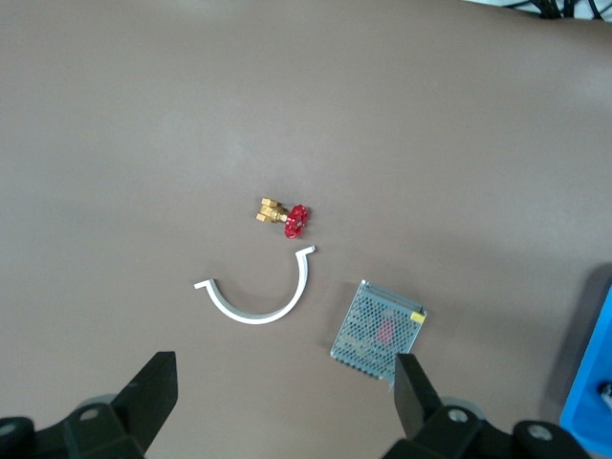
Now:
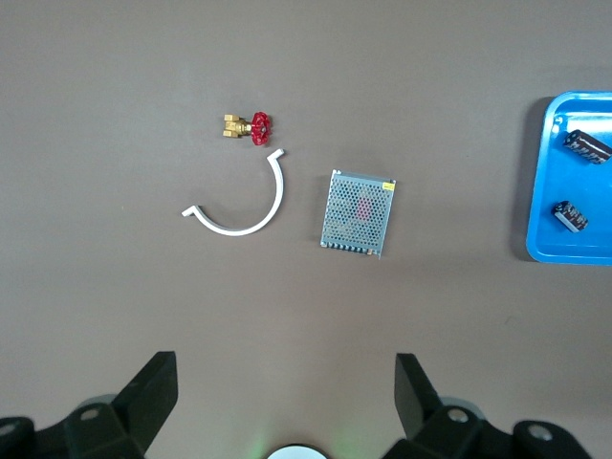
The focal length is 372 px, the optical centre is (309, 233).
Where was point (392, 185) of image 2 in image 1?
[422, 316]
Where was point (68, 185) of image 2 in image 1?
[90, 224]
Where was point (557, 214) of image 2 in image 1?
[603, 395]
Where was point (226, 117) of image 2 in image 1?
[264, 200]
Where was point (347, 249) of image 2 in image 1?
[357, 368]
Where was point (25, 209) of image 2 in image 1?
[42, 237]
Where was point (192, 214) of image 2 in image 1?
[204, 288]
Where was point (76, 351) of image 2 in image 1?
[50, 391]
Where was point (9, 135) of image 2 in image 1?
[49, 162]
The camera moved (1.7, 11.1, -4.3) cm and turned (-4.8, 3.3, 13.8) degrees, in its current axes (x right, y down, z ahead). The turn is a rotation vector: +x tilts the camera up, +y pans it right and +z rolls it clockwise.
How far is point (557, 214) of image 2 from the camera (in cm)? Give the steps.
In image 1: (603, 395)
Lens distortion: small
Without the rotation = (603, 395) rotated by (4.8, -3.3, -13.8) degrees = (588, 287)
Parallax in y = 287 - 214 = 73 px
Pixels from centre = 287 - 233 = 54 px
Depth = (focal length × move down - pixels from centre × move ahead) / parallax = (372 × 11.1 - 54 × (-4.3)) / 73 = (4129.2 - (-232.2)) / 73 = 4361.4 / 73 = 59.7 cm
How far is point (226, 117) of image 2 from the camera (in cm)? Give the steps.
In image 1: (264, 200)
Lens distortion: small
Without the rotation = (264, 200) rotated by (4.8, -3.3, -13.8) degrees = (231, 183)
Parallax in y = 183 - 117 = 66 px
Pixels from centre = 183 - 233 = -50 px
Depth = (focal length × move down - pixels from centre × move ahead) / parallax = (372 × 11.1 - (-50) × (-4.3)) / 66 = (4129.2 - 215) / 66 = 3914.2 / 66 = 59.3 cm
